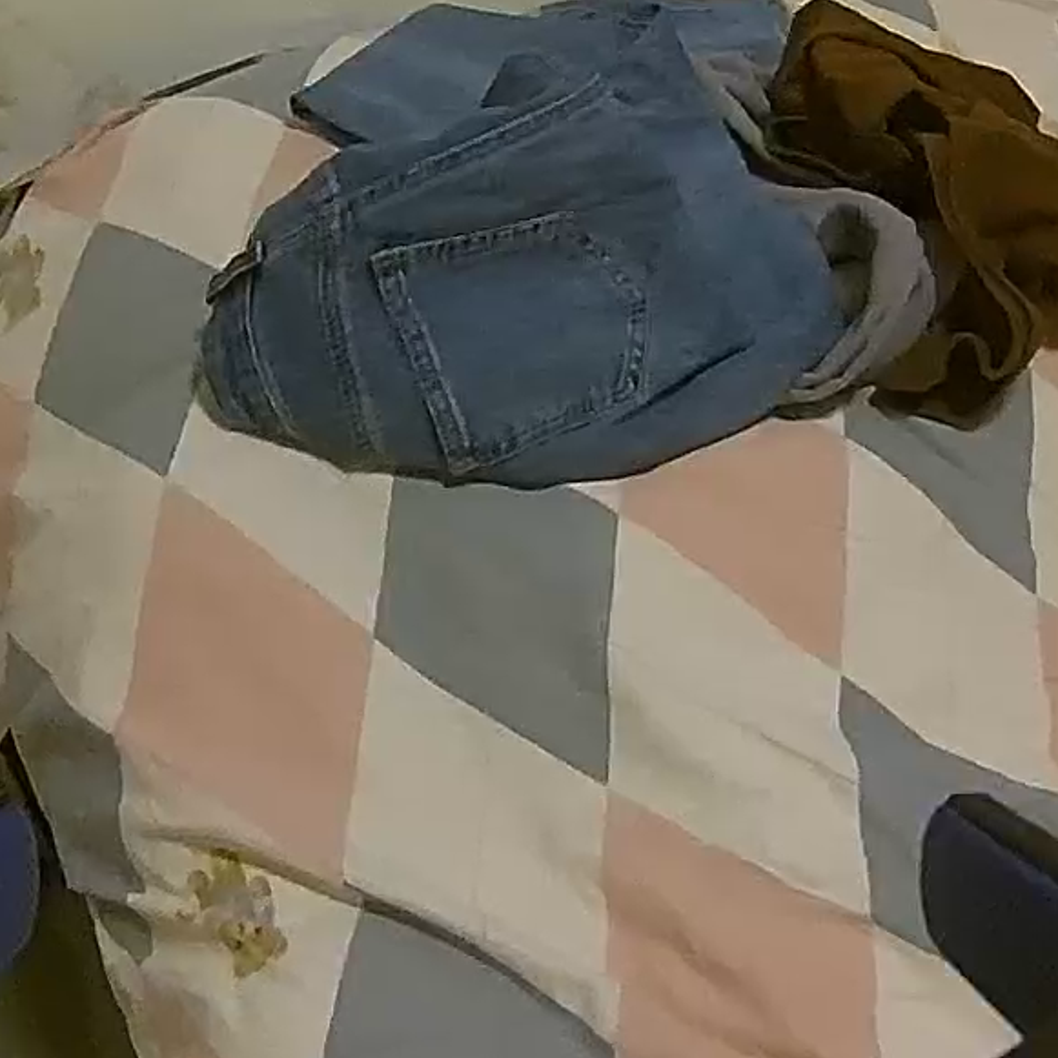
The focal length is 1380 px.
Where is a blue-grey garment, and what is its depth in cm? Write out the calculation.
Position in the image: (563, 288)
Edges: (413, 139), (599, 477)
Size in pixels = √((599 − 413)² + (477 − 139)²) = 386 px
Real size ≈ 19.6 cm
Distance = focal length × real size / size in pixels = 1380 × 19.6 / 386 = 70.1 cm
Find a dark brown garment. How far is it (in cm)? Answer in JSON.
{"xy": [1029, 223], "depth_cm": 73.6}
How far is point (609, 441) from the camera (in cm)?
69.8
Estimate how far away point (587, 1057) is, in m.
0.53
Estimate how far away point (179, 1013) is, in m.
0.56
